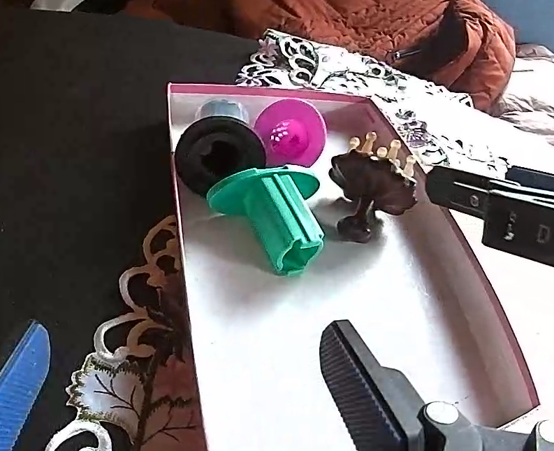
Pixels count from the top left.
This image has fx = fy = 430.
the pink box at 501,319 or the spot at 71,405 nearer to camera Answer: spot at 71,405
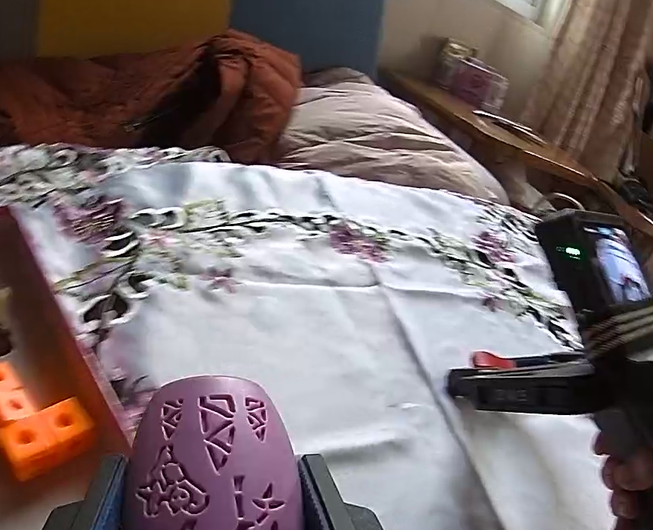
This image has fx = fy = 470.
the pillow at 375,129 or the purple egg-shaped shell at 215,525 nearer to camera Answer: purple egg-shaped shell
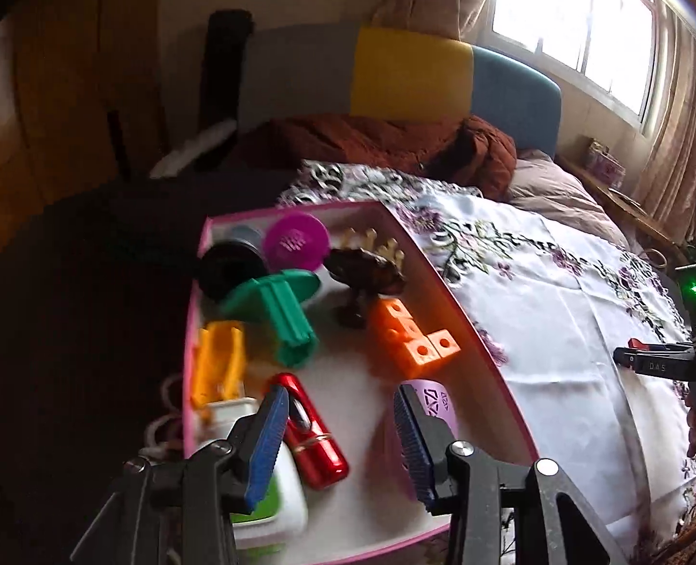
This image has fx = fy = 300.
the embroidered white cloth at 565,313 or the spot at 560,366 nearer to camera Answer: spot at 560,366
